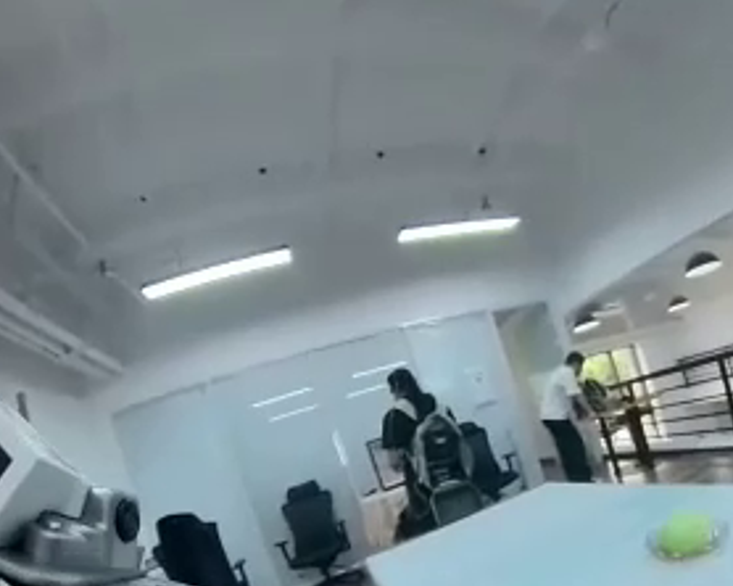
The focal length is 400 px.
**Question:** The point seen at x=684, y=537 is how far from the camera? Use a full sentence.
**Answer:** The image puts the point seen at x=684, y=537 at a depth of 0.42 m.

**Question:** Depth estimate for the surface at x=217, y=468, please. Use a full sentence.
**Answer:** From the viewpoint of this photo, the surface at x=217, y=468 is 3.76 m away.

**Question:** Who is nearer to the camera, the surface at x=272, y=207 or the surface at x=684, y=194? Use a full sentence.
**Answer:** Between the surface at x=272, y=207 and the surface at x=684, y=194, the one that comes first in depth is the surface at x=684, y=194.

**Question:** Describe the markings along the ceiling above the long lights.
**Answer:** A spaced-out row of small dark dots runs across the pale ceiling.

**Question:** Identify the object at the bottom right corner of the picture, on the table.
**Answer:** It is a rounded, bright green object that seems to sit in a clear holder or dish.

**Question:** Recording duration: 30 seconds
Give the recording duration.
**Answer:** 30 seconds

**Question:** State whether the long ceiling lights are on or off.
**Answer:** Switched on

